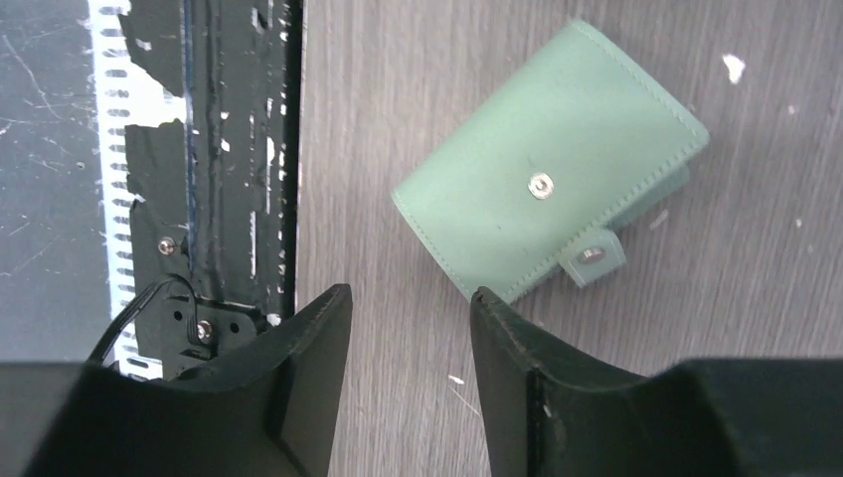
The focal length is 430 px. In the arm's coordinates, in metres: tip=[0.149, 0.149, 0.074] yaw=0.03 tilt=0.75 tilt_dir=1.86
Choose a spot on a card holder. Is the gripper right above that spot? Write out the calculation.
Card holder: pixel (548, 159)
Spot straight below the gripper: (442, 258)
Error right in the image ≈ 0.047 m
Error up in the image ≈ 0.047 m
Image right, in the arm's axes = (cos(yaw), sin(yaw)) = (cos(0.03), sin(0.03)) = (1.000, 0.030)
Image up, in the arm's axes = (-sin(yaw), cos(yaw)) = (-0.030, 1.000)
Move = error right * image right + error up * image up = 0.047 * (1.000, 0.030) + 0.047 * (-0.030, 1.000) = (0.046, 0.048) m
New position = tip + move = (0.149, 0.149) + (0.046, 0.048) = (0.195, 0.197) m
Length of the move = sqrt(0.046^2 + 0.048^2) = 0.066 m
Lined up (within 0.02 m)? 0.066 >= 0.02, so no
